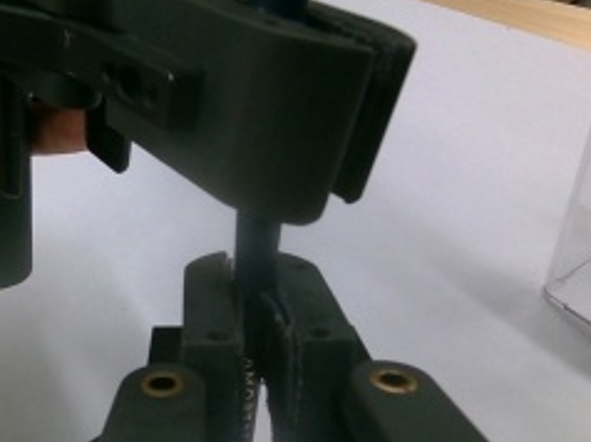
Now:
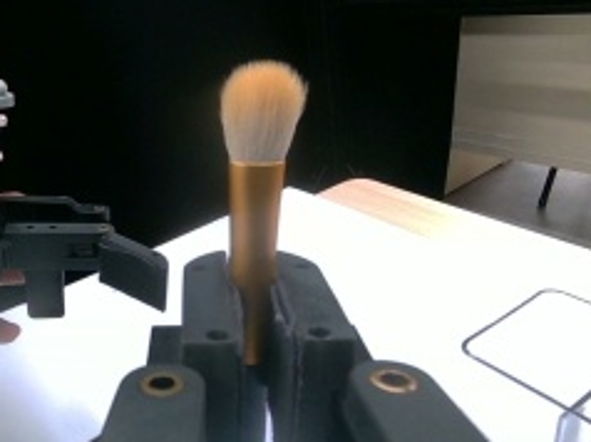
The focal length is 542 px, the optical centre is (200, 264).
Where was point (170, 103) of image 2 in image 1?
out of view
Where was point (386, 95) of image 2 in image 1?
out of view
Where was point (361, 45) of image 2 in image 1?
out of view
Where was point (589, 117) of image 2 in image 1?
out of view
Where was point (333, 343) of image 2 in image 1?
on the gripper
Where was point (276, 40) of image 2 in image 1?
out of view
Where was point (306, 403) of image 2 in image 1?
on the gripper
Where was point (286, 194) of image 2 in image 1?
out of view
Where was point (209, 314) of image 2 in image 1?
on the gripper
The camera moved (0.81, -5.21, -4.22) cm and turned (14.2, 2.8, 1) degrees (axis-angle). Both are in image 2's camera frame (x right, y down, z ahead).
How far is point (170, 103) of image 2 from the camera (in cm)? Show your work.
In image 1: out of view, so can't triangulate
Depth by eye ≈ 126.2 cm
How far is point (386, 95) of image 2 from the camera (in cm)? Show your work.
In image 1: out of view, so can't triangulate
Depth by eye ≈ 132.6 cm
